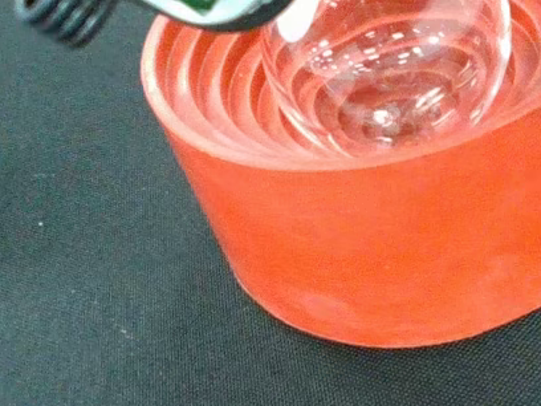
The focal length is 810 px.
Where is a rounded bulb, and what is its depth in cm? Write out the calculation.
Position in the image: (387, 55)
Endpoints: (262, 52), (507, 5)
Size in pixels = sqrt((507 - 262)^2 + (52 - 5)^2) = 249 px
Physical size: about 4.9 cm
Distance = focal length * physical size / size in pixels = 810 * 4.9 / 249 = 15.9 cm
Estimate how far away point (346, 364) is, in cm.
16.4
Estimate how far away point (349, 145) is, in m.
0.161
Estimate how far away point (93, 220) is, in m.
0.207
